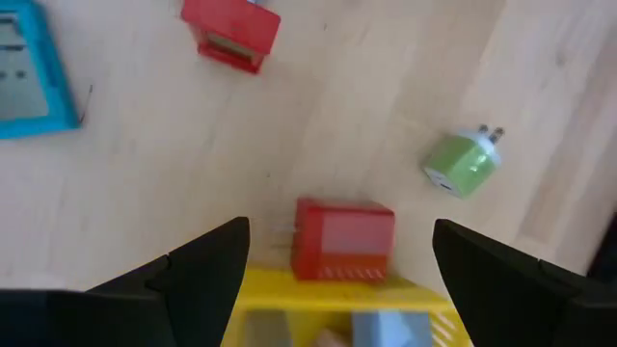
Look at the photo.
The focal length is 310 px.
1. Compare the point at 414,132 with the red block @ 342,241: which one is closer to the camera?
the red block @ 342,241
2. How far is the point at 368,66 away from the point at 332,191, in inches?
3.2 in
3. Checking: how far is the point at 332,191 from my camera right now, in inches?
7.9 in
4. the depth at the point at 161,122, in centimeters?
17.1 cm
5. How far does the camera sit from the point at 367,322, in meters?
0.181 m
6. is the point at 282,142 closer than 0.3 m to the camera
yes
